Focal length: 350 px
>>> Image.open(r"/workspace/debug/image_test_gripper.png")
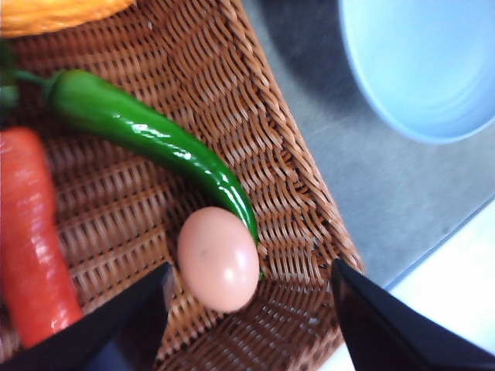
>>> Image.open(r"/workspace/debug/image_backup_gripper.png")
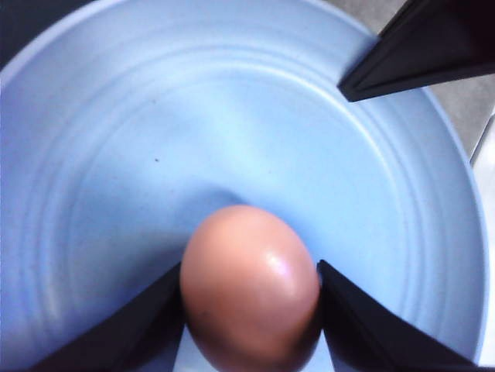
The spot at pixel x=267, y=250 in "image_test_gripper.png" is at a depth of 240 millimeters.
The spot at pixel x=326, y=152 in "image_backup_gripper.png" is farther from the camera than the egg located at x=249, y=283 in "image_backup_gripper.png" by 63 millimeters.
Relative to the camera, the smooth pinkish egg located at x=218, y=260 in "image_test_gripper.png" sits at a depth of 184 millimeters.
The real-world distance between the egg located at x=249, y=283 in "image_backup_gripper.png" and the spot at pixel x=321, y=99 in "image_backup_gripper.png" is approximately 93 millimeters.
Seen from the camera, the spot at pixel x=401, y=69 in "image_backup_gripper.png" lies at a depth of 135 millimeters.
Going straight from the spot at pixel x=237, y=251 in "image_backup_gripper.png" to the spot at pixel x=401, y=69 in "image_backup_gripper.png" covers 95 millimeters.
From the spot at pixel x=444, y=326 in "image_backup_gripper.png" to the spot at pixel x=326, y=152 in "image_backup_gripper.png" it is 89 millimeters.
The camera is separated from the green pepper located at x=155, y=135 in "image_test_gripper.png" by 192 millimeters.
